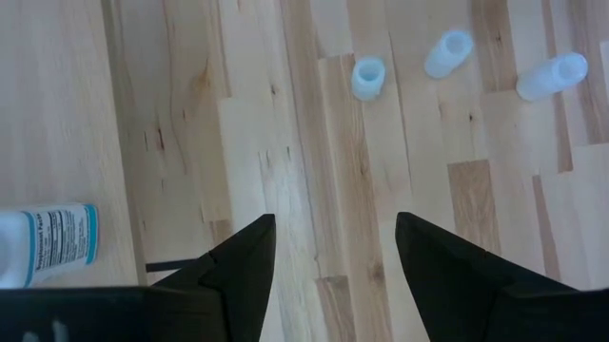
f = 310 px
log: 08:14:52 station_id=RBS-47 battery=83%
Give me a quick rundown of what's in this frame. A dark two-fingered gripper reaches in from the bottom over a light wood-plank surface. Three small pale bluish cylinders sit toward the upper right. At the left edge there's a white container with a teal-trimmed label and a barcode.
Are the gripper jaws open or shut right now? The jaws are open, with a clear gap between them.
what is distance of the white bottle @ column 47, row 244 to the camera That's 20.1 centimeters.
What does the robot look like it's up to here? It looks like a pick-up or sorting task involving the small items on the wooden surface, though nothing is grasped yet.
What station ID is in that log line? The station ID is RBS-47.
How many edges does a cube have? A cube has 12 edges.
